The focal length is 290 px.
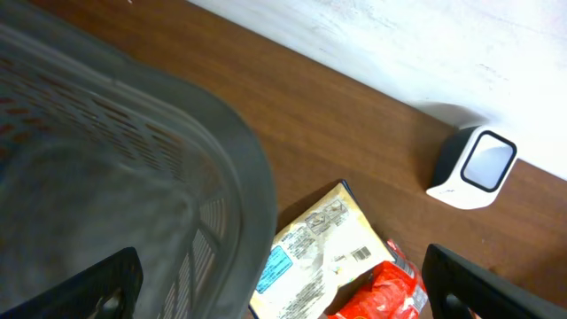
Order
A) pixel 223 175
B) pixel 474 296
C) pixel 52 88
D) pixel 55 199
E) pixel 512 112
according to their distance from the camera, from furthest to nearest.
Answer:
1. pixel 512 112
2. pixel 55 199
3. pixel 52 88
4. pixel 223 175
5. pixel 474 296

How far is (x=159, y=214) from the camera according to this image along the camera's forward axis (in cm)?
36.6

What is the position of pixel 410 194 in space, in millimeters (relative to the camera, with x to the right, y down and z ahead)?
(215, 59, 489)

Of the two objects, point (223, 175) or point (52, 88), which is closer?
point (223, 175)

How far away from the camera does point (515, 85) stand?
0.390m

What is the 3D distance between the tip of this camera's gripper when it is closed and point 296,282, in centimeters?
32.0

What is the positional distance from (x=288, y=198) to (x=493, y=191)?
1.054ft

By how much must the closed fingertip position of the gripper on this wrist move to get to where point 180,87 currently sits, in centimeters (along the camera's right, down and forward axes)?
(-5.3, -7.1, 5.3)

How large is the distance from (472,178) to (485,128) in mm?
78

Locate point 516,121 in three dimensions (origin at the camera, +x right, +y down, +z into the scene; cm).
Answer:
(37.9, -6.2, 46.4)

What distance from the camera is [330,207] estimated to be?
42.6cm

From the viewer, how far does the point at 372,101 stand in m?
0.500

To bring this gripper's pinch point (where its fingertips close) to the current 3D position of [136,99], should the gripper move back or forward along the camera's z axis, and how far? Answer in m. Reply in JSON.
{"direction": "forward", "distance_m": 0.052}

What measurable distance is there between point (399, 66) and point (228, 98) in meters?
0.264

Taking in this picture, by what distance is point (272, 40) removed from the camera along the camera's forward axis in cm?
47.5

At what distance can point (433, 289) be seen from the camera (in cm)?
9.0

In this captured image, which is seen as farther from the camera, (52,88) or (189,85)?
(52,88)

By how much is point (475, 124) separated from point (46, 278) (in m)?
0.671

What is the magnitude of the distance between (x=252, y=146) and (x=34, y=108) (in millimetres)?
257

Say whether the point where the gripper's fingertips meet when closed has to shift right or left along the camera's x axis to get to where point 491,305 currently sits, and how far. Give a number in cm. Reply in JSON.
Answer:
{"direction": "right", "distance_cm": 4.9}

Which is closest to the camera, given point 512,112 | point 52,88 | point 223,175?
point 223,175

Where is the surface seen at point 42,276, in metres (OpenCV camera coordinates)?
(-0.279, 0.135, 0.329)

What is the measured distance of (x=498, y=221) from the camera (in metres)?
0.524

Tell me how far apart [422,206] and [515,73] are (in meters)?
0.237

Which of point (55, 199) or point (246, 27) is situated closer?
point (55, 199)

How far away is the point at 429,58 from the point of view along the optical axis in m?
0.398

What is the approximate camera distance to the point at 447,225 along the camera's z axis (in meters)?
0.497
